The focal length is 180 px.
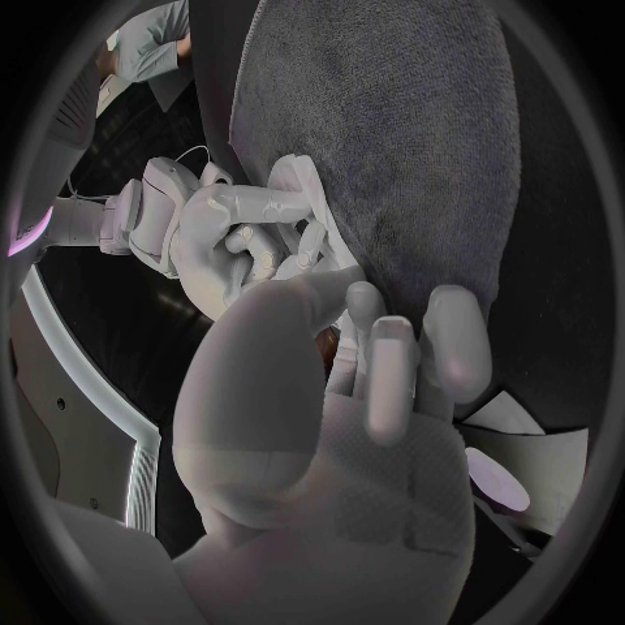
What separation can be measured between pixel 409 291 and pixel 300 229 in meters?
0.135

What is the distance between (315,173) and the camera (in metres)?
0.111

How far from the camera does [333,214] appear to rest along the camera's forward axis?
4.88 inches

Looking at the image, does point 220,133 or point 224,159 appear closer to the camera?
point 220,133

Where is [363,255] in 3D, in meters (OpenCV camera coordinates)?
(0.036, -0.034, 0.121)

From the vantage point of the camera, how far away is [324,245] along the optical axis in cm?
16.5

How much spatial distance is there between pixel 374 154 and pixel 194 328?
1.350 meters

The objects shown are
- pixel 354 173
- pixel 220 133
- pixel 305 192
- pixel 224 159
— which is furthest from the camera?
pixel 224 159

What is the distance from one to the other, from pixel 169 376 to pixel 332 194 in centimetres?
153.9

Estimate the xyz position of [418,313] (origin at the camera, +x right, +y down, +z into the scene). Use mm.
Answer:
(67, -1, 101)

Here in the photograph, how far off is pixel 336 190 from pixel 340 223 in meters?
0.022

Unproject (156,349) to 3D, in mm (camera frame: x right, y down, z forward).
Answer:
(-1140, 205, 961)

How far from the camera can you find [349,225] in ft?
0.380

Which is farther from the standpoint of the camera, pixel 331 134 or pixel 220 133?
pixel 220 133

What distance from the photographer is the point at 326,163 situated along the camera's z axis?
0.098 meters

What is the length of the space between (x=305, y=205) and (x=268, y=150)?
69 millimetres

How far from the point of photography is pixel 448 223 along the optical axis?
2.20 inches

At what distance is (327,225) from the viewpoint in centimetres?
13.8

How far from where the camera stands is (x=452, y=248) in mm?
60

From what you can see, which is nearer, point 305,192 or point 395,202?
point 395,202

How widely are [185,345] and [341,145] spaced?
1.404m

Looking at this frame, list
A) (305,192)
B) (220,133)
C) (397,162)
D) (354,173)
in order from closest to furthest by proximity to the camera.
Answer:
(397,162) → (354,173) → (305,192) → (220,133)

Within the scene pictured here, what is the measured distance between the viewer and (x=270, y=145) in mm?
136
